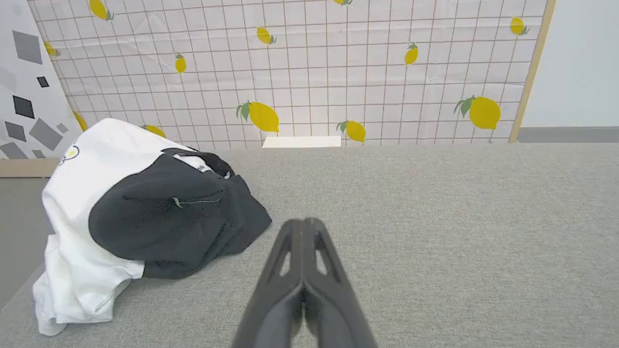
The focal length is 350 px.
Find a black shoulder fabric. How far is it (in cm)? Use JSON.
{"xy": [179, 216], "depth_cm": 27.6}
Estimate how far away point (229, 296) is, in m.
0.280
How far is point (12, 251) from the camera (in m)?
0.915
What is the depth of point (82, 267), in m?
0.258
